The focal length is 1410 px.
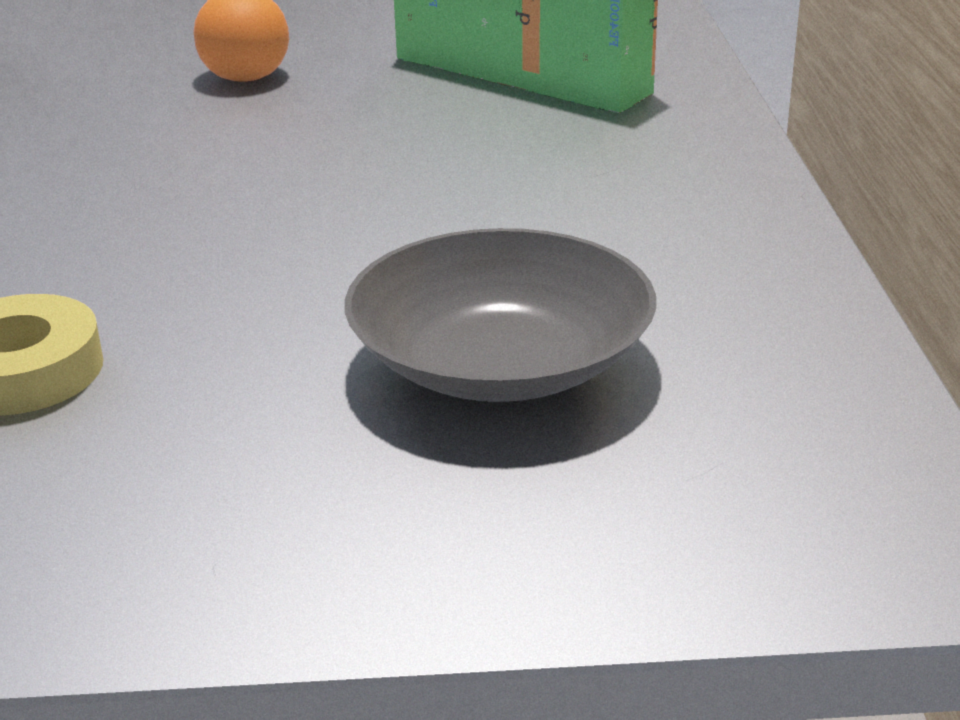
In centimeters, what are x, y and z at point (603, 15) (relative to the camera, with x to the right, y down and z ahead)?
(7.3, -20.3, 83.0)

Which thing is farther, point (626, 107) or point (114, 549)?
point (626, 107)

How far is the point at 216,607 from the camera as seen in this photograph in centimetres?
48.0

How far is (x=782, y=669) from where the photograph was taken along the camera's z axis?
456 mm

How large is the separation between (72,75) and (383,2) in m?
0.24

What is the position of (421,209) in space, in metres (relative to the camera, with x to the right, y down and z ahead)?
(-0.031, -0.080, 0.746)

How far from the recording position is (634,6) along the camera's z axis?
2.722 ft

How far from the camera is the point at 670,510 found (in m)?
0.52

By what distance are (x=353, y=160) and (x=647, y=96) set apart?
197 mm

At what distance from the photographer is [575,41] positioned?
2.790 feet

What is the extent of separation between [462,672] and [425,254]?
0.24 metres

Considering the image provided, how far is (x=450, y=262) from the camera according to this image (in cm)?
64.8

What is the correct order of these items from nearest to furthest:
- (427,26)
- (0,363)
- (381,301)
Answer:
(0,363)
(381,301)
(427,26)

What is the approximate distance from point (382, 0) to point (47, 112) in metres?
0.29

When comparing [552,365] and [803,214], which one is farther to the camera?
[803,214]

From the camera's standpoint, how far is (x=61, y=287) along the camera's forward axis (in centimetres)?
68.0

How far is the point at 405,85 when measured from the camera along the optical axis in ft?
2.97
